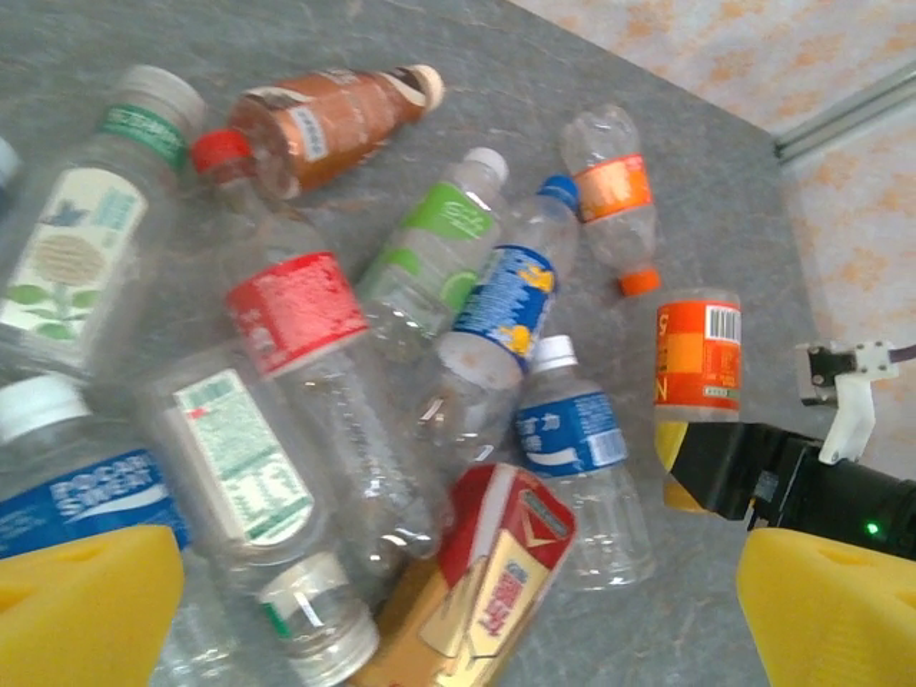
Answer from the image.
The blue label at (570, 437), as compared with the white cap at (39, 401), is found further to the right in the image.
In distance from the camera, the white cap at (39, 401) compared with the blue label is closer.
